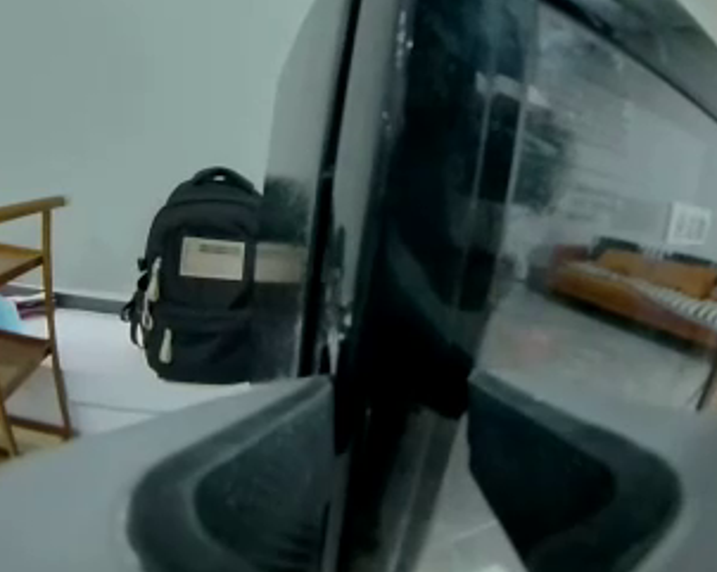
Please estimate how far the surface at (402, 100) lies from the surface at (131, 134).
A. 41 inches
B. 160 inches
C. 81 inches
A.
What is the depth value of the black backpack at (195, 278)?
A. 8 inches
B. 16 inches
C. 32 inches
C.
Camera-to-surface at (205, 174) range?
A. 49 inches
B. 34 inches
B.
Could you work out the distance between the surface at (131, 74) and the surface at (86, 191)?
A. 25 inches
B. 14 inches
B.
Camera-to-surface at (131, 74) range?
A. 31 inches
B. 21 inches
A.
Using depth, how far is the surface at (72, 290) from the black backpack at (195, 278)?
A. 20 inches
B. 41 inches
A.
